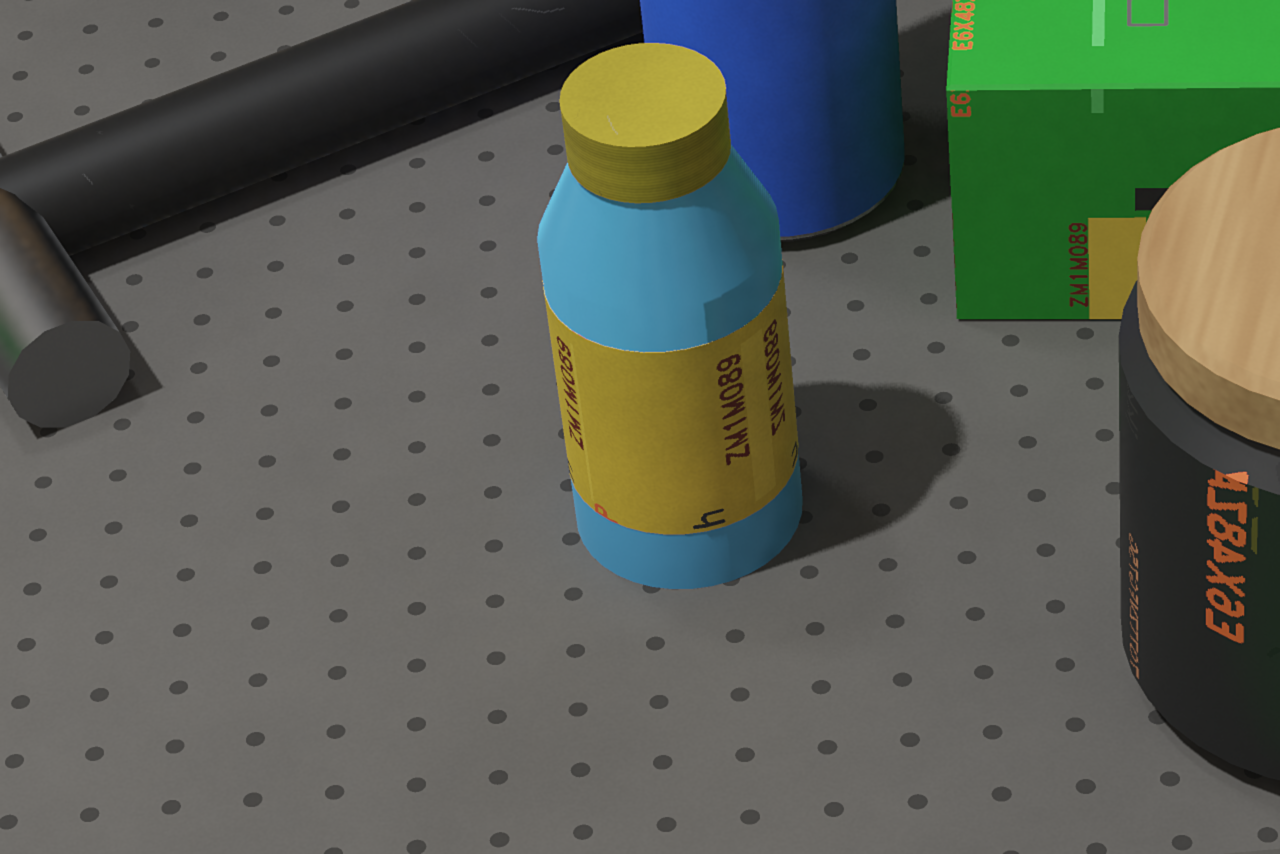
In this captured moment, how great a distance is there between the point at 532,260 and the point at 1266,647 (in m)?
0.216

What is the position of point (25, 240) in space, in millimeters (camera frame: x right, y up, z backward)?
(-128, 39, -806)

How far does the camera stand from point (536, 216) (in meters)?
0.837

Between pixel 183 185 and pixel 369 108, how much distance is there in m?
0.045

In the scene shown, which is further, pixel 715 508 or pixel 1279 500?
pixel 715 508

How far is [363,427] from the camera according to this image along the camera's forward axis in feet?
2.602

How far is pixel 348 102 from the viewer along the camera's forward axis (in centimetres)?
84.3

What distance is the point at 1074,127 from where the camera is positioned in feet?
2.501

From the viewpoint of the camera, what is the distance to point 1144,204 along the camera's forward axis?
2.539 feet

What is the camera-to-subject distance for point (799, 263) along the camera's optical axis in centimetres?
81.8

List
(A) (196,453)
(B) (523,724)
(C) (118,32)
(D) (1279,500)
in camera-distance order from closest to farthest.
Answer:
(D) (1279,500) < (B) (523,724) < (A) (196,453) < (C) (118,32)

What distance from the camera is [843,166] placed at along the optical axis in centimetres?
80.9

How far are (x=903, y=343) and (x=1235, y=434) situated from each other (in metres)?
0.154

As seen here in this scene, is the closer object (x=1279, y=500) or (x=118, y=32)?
(x=1279, y=500)

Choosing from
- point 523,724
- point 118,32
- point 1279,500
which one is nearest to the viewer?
point 1279,500

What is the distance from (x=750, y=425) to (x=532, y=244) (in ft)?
0.387

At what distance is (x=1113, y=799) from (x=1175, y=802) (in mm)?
11

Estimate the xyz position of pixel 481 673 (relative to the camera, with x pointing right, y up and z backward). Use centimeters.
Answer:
(-3.0, -4.7, -73.9)

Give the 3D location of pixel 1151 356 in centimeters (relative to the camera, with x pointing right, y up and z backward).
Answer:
(8.7, 1.2, -66.2)

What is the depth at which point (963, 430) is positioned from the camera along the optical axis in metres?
0.776

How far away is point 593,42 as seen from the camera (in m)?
0.866

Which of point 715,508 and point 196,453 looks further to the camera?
point 196,453

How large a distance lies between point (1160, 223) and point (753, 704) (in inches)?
4.93
